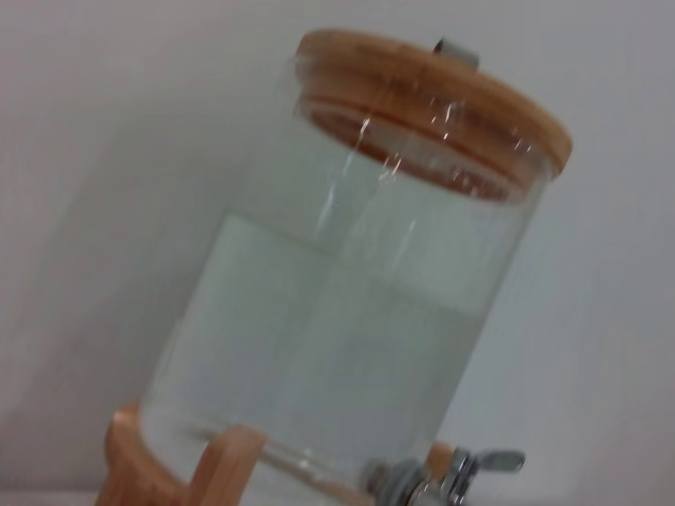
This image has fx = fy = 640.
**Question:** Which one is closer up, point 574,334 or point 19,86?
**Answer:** Point 19,86

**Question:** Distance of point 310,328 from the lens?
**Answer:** About 28.6 centimetres

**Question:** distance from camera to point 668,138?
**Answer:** About 70.1 centimetres

